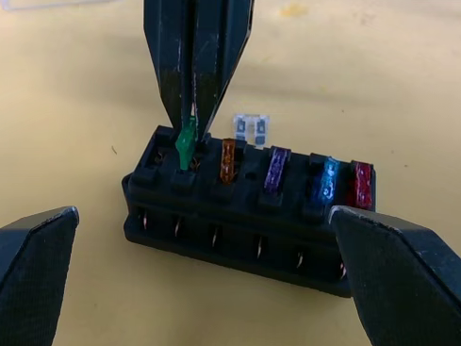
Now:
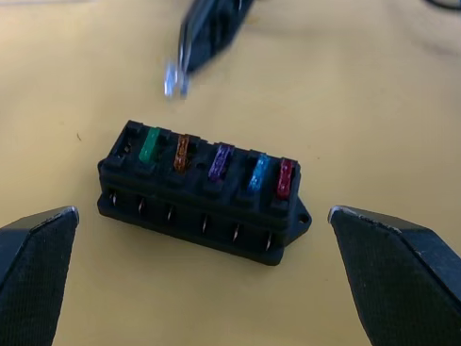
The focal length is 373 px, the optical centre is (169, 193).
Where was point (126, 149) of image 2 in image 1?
[157, 160]
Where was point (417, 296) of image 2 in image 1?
on the gripper
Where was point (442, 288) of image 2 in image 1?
on the gripper
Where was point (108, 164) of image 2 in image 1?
[137, 178]
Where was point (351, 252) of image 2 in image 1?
on the gripper
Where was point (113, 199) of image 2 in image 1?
[144, 220]
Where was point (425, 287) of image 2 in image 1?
on the gripper
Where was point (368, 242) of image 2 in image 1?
on the gripper
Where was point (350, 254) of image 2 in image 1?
on the gripper
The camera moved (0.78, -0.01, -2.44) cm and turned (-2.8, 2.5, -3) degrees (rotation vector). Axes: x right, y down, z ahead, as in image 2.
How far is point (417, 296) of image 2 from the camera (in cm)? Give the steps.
In image 1: it moves with the camera, so can't triangulate
Depth ≈ 6.8 cm
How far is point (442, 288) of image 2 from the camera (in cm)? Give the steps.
In image 1: it moves with the camera, so can't triangulate
Depth ≈ 6.2 cm
